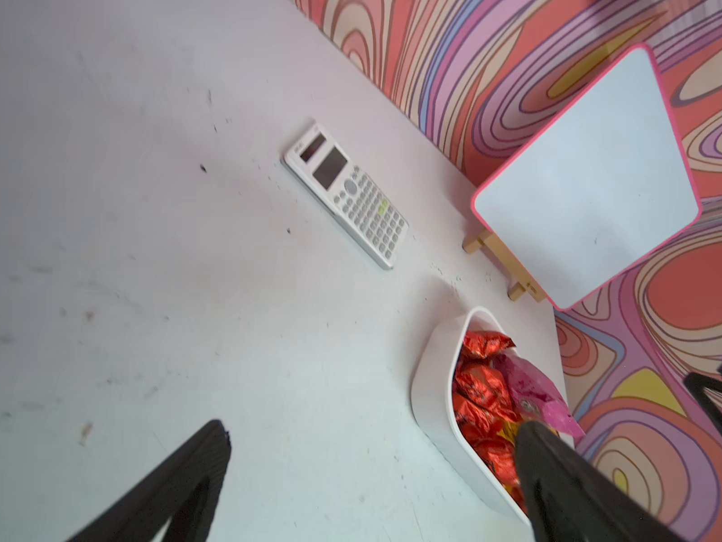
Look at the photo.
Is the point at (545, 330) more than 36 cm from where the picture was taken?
yes

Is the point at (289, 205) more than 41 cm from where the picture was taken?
no

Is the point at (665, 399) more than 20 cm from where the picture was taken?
yes

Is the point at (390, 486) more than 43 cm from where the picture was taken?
no

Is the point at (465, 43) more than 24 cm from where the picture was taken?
yes

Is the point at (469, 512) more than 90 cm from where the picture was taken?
no

